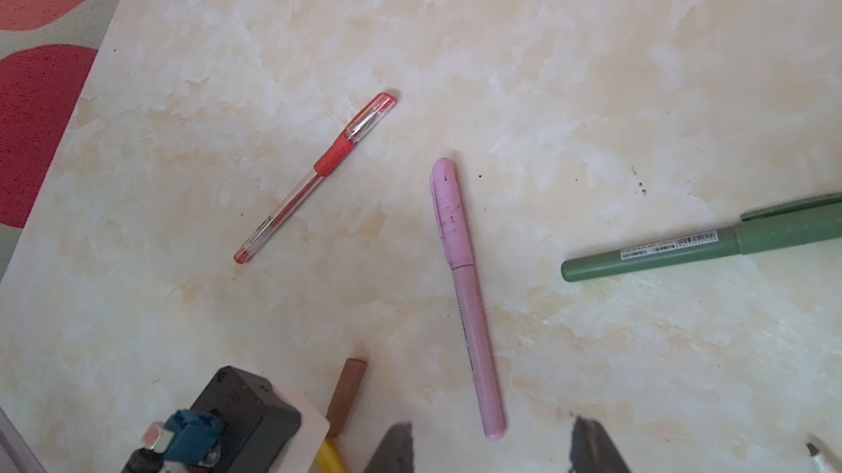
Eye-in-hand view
Which is closer to the fingertips of the gripper in this image, the lilac pen at pixel [446, 176] or the yellow cap at pixel [331, 466]? Return JSON.
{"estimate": "lilac pen"}
On screen, relative to the lilac pen at pixel [446, 176], is the red pen at pixel [381, 104] up or down? Return JSON.
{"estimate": "up"}
Which side of the dark green pen at pixel [810, 220] is the red pen at pixel [381, 104] on in the image, left or right? Return JSON.
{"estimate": "left"}
To reach the yellow cap at pixel [331, 466] in this image, which way should the dark green pen at pixel [810, 220] go vertically? Return JSON.
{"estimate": "down"}
is the dark green pen at pixel [810, 220] farther from the camera than the red pen at pixel [381, 104] or closer? one word please
Return JSON.
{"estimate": "closer"}
